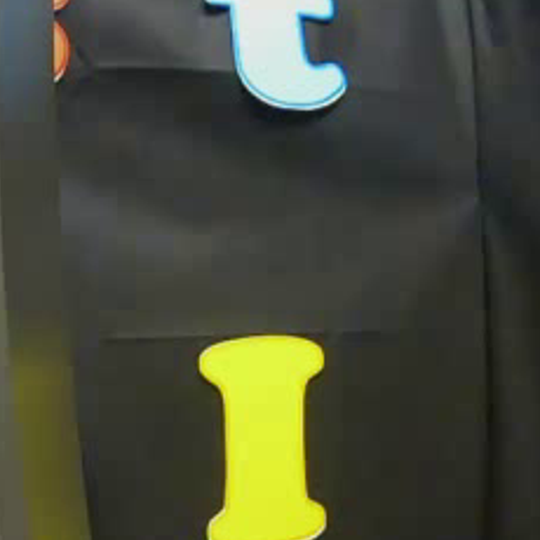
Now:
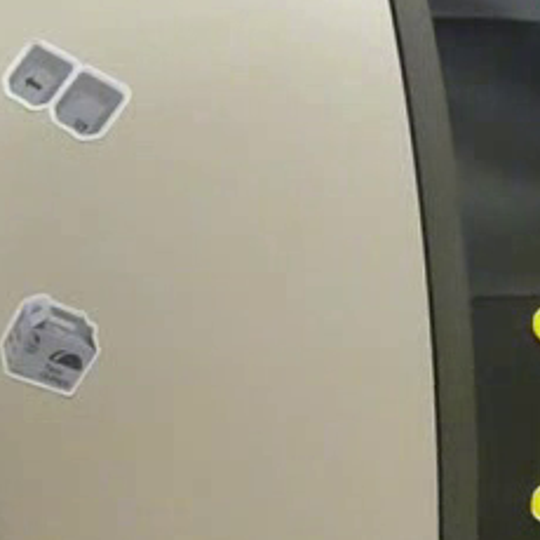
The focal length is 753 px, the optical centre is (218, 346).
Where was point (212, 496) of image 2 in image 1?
out of view
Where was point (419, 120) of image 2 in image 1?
out of view
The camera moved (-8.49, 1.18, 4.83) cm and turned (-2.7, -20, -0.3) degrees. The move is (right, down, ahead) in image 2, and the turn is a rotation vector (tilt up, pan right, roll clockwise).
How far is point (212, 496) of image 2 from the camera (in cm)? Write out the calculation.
In image 1: out of view, so can't triangulate
Depth by eye ≈ 33.5 cm
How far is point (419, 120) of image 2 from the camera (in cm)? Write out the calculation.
In image 1: out of view, so can't triangulate
Depth by eye ≈ 30.9 cm
